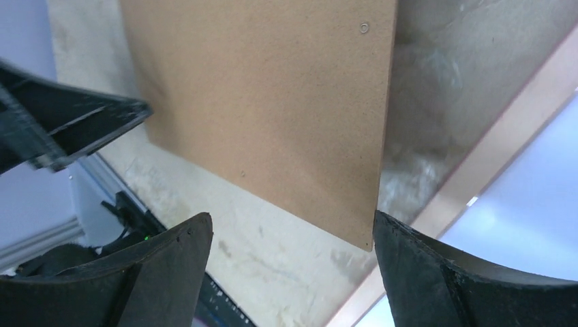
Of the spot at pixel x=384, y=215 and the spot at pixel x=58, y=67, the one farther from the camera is the spot at pixel x=58, y=67.
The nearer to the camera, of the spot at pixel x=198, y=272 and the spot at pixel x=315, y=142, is the spot at pixel x=198, y=272.
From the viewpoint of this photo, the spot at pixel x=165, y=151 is 346 millimetres away.
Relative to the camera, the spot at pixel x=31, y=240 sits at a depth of 631 millimetres.
